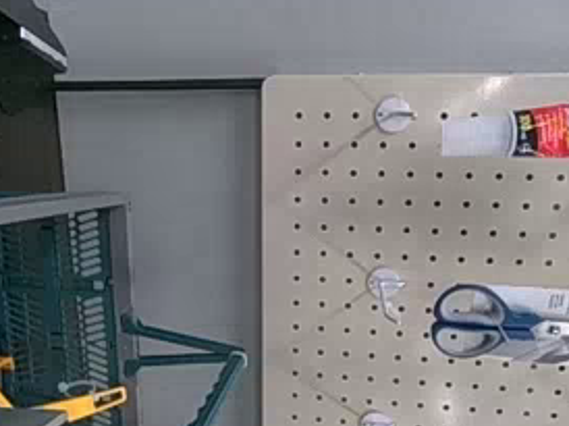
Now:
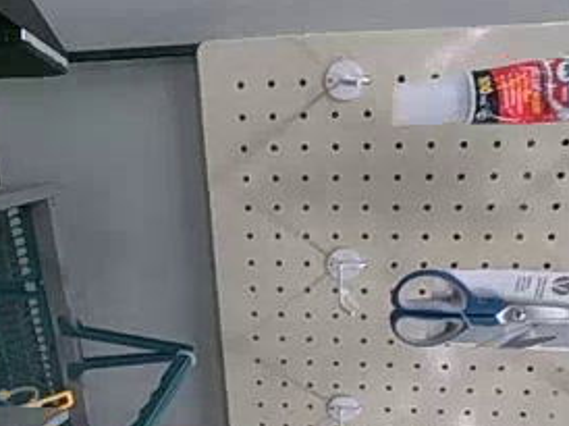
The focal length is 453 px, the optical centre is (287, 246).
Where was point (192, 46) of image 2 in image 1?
[258, 80]
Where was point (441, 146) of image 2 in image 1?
[478, 177]
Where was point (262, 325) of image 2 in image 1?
[302, 338]
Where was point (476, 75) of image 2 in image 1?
[517, 114]
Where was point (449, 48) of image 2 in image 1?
[486, 92]
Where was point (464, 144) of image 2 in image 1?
[499, 176]
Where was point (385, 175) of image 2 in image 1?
[426, 201]
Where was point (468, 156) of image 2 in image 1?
[503, 187]
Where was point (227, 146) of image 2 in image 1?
[282, 169]
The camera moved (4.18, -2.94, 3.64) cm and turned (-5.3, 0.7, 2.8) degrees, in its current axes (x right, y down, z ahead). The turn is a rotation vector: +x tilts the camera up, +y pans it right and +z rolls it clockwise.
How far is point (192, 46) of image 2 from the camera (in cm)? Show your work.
Same point in image 1: (258, 80)
Lens distortion: small
Corrected for the turn = (258, 80) rotated by (5.3, -0.7, -2.8) degrees = (242, 32)
Disparity in x = 242 − 192 = 50 px
Pixels from centre = 242 − 287 = -45 px
Depth = (focal length × move right − pixels from centre × move ahead) / disparity = (453 × 4.18 − (-45) × 3.64) / 50 = (1893.54 − (-163.8)) / 50 = 2057.34 / 50 = 41.1 cm
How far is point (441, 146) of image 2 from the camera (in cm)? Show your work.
Same point in image 1: (478, 177)
Lens distortion: small
Corrected for the turn = (478, 177) rotated by (5.3, -0.7, -2.8) degrees = (471, 125)
Disparity in x = 471 − 441 = 30 px
Pixels from centre = 471 − 287 = 184 px
Depth = (focal length × move right − pixels from centre × move ahead) / disparity = (453 × 4.18 − 184 × 3.64) / 30 = (1893.54 − 669.76) / 30 = 1223.78 / 30 = 40.8 cm
